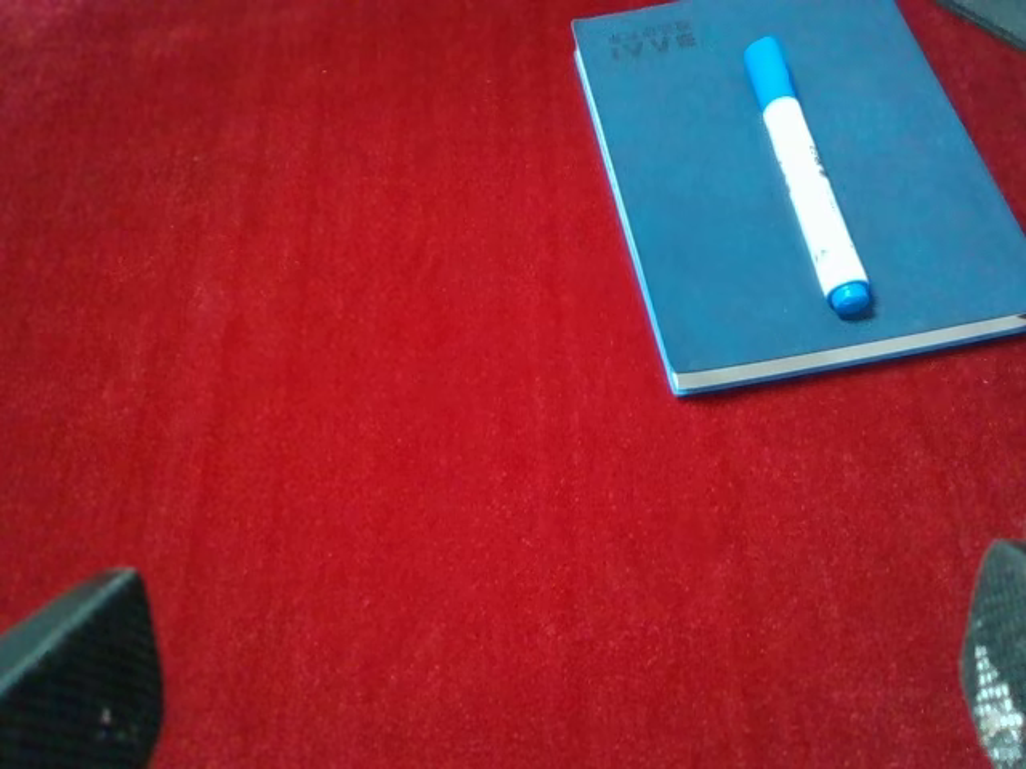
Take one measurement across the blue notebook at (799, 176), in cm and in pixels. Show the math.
Actual size ≈ 15.3 cm
Endpoints: (619, 212), (970, 142)
Apparent size = √((970 - 619)² + (212 - 142)²) = 358 px
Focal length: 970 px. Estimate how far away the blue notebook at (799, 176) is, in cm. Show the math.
Depth = focal length · actual size / apparent size = 970 · 15.3 / 358 = 41.5 cm
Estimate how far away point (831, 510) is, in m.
0.359
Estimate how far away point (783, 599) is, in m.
0.344
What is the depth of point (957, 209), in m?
0.404
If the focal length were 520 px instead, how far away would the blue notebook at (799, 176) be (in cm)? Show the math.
Depth = focal length · actual size / apparent size = 520 · 15.3 / 358 = 22.2 cm
